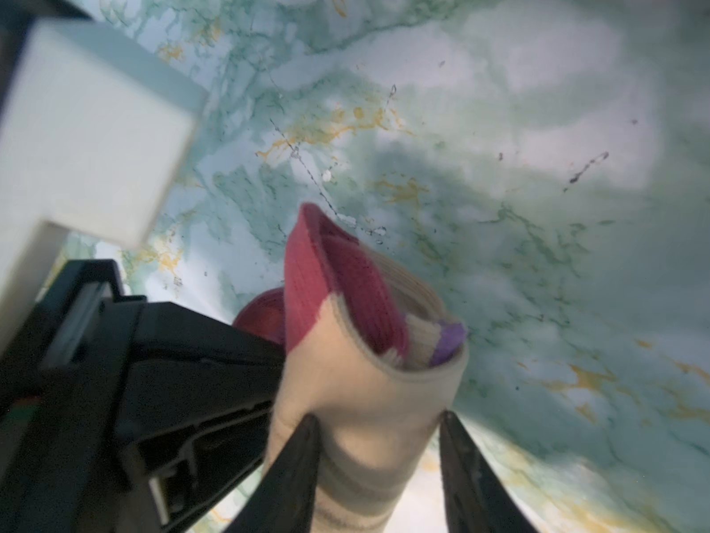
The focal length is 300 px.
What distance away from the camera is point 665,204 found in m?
0.08

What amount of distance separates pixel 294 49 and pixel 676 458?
0.669ft

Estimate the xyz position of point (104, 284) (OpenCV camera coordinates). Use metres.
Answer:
(-0.091, 0.006, 0.117)

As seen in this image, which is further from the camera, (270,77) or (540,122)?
(270,77)

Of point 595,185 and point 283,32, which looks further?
point 283,32

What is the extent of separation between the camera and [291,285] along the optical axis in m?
0.09

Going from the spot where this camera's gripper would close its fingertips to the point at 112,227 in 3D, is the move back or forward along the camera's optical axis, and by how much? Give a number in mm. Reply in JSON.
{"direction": "back", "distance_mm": 40}

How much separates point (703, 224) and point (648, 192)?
15mm

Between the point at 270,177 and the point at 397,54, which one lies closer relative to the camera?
the point at 397,54

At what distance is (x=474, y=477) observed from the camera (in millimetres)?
67

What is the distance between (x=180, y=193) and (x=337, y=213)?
12.4cm

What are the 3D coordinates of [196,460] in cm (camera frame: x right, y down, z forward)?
(-5.4, 6.2, 10.8)

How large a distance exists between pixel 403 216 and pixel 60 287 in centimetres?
12.0

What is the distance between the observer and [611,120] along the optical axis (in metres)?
0.08

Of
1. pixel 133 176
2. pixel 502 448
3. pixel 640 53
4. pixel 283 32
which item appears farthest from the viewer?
pixel 283 32

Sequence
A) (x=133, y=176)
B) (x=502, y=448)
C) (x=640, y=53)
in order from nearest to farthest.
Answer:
(x=133, y=176) → (x=640, y=53) → (x=502, y=448)

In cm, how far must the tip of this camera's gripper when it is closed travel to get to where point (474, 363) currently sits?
4.5

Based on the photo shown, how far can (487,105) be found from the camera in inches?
3.95

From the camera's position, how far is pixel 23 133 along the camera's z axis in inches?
1.77

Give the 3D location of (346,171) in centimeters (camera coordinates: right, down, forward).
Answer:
(-0.3, -4.0, 13.3)

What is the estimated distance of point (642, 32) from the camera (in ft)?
0.25

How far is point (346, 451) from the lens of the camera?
0.276ft

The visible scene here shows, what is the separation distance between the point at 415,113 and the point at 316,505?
0.422 ft

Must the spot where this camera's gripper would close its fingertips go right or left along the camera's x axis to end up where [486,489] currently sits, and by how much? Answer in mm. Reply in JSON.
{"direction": "right", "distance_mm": 22}

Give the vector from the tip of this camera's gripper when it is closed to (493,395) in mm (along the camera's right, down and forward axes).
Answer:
(46, -3, 13)

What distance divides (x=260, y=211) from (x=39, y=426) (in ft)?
0.37

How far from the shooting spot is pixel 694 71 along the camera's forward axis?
7.2 centimetres
